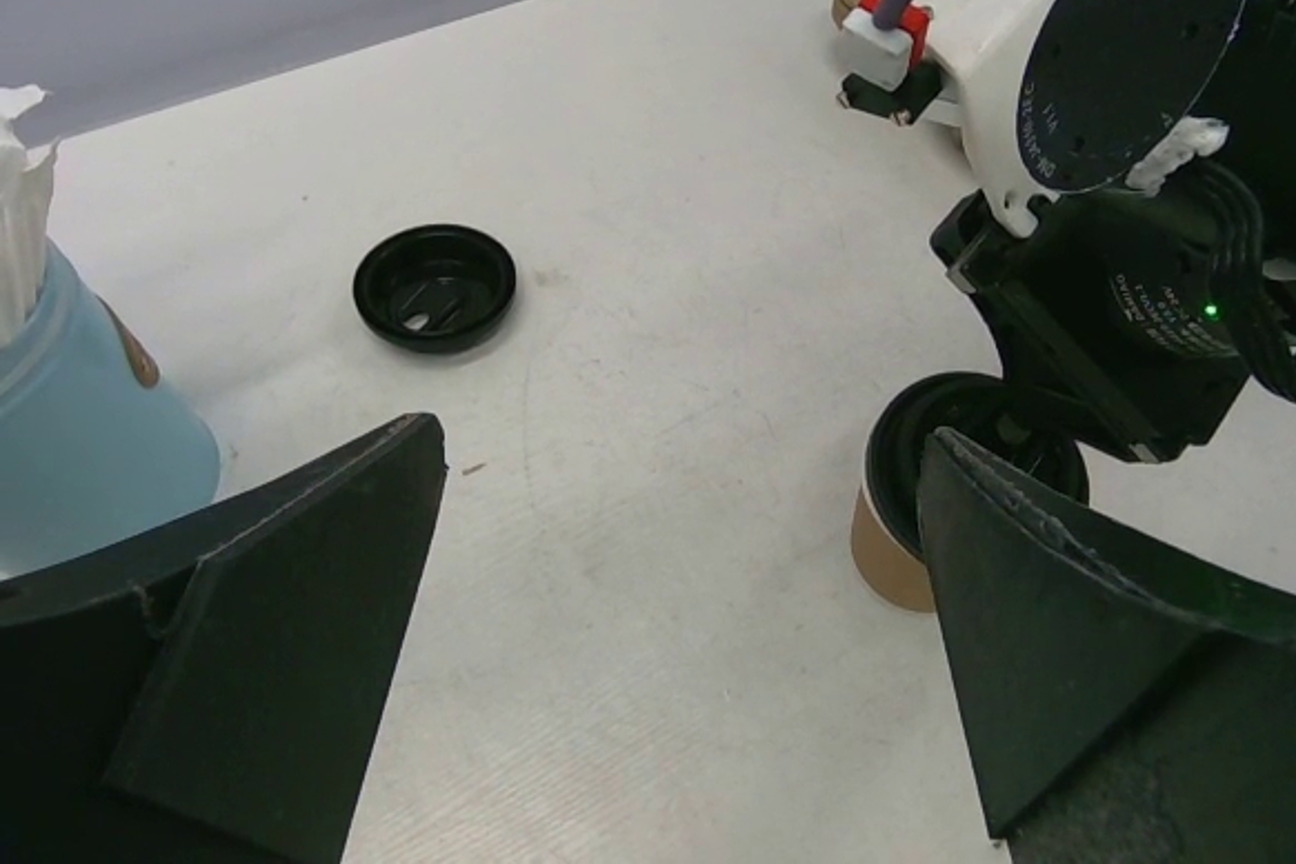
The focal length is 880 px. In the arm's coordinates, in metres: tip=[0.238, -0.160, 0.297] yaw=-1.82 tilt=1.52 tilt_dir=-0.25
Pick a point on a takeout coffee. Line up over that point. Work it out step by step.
Takeout coffee: pixel (894, 556)
Going straight down, the gripper lands at: (656, 765)
Error right in the picture ≈ 0.099 m
Error up in the picture ≈ 0.075 m
Picture right, in the arm's axes = (cos(yaw), sin(yaw)) = (cos(-1.82), sin(-1.82)) = (-0.247, -0.969)
Picture up, in the arm's axes = (-sin(yaw), cos(yaw)) = (0.969, -0.247)
Move = error right × picture right + error up × picture up = 0.099 × (-0.247, -0.969) + 0.075 × (0.969, -0.247) = (0.048, -0.114) m
Target = tip + move = (0.238, -0.160) + (0.048, -0.114) = (0.286, -0.274) m
Length of the move = √(0.048² + (-0.114)²) = 0.124 m
Lined up before moving (within 0.02 m)? 0.124 ≥ 0.02, so no
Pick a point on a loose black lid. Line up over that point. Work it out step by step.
Loose black lid: pixel (439, 289)
Going straight down, the gripper lands at: (656, 765)
Error right in the picture ≈ -0.139 m
Error up in the picture ≈ 0.247 m
Picture right, in the arm's axes = (cos(yaw), sin(yaw)) = (cos(-1.82), sin(-1.82)) = (-0.247, -0.969)
Picture up, in the arm's axes = (-sin(yaw), cos(yaw)) = (0.969, -0.247)
Move = error right × picture right + error up × picture up = -0.139 × (-0.247, -0.969) + 0.247 × (0.969, -0.247) = (0.274, 0.074) m
Target = tip + move = (0.238, -0.160) + (0.274, 0.074) = (0.512, -0.086) m
Length of the move = √(0.274² + 0.074²) = 0.284 m
Lined up before moving (within 0.02 m)? 0.284 ≥ 0.02, so no
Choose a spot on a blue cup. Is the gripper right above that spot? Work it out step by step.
Blue cup: pixel (90, 443)
Going straight down, the gripper lands at: (656, 765)
Error right in the picture ≈ -0.233 m
Error up in the picture ≈ 0.093 m
Picture right, in the arm's axes = (cos(yaw), sin(yaw)) = (cos(-1.82), sin(-1.82)) = (-0.247, -0.969)
Picture up, in the arm's axes = (-sin(yaw), cos(yaw)) = (0.969, -0.247)
Move = error right × picture right + error up × picture up = -0.233 × (-0.247, -0.969) + 0.093 × (0.969, -0.247) = (0.148, 0.203) m
Target = tip + move = (0.238, -0.160) + (0.148, 0.203) = (0.386, 0.043) m
Length of the move = √(0.148² + 0.203²) = 0.251 m
Lined up (within 0.02 m)? 0.251 ≥ 0.02, so no
